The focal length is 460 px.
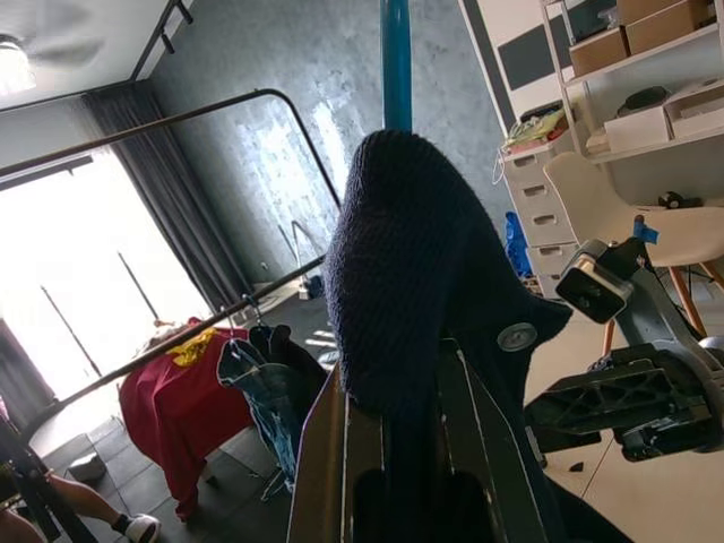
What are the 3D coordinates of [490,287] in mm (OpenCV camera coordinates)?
(28, 4, 102)

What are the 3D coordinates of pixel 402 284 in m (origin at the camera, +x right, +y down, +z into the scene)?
(0.006, 0.003, 0.075)

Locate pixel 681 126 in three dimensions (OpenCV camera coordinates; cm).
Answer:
(89.5, -39.9, 127.8)

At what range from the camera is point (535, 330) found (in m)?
0.129

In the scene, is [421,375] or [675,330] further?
[675,330]

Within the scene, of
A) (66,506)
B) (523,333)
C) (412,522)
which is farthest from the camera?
(66,506)

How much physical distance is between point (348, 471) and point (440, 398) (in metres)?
0.018

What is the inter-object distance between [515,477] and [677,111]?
1.574 meters

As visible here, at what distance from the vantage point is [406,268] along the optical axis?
7.6 cm

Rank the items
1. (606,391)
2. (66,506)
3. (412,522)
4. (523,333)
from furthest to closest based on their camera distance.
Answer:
(66,506), (606,391), (523,333), (412,522)

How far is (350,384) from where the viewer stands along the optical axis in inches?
2.90

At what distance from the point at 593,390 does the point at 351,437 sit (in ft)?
0.569

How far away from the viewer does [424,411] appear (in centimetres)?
7.3

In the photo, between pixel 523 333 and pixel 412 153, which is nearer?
pixel 412 153

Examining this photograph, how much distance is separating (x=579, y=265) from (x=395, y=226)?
0.204 metres

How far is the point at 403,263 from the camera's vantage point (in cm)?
7.6

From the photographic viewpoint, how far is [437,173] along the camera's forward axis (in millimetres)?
80

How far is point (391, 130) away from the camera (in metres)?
0.080

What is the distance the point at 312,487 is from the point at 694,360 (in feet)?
0.698

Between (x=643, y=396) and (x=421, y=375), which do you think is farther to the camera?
(x=643, y=396)

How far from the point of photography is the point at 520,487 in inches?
2.46

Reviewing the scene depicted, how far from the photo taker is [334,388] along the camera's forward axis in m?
0.076
